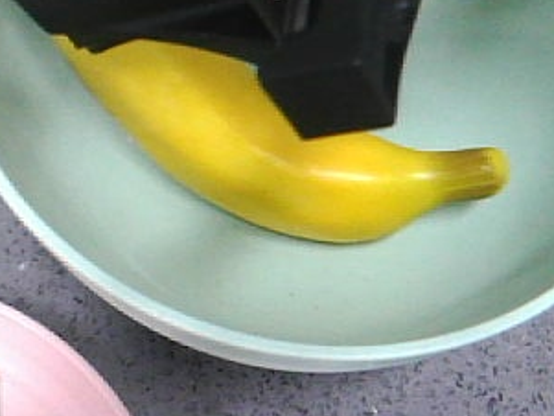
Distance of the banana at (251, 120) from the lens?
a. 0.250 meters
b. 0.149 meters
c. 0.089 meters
a
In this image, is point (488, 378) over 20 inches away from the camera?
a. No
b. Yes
a
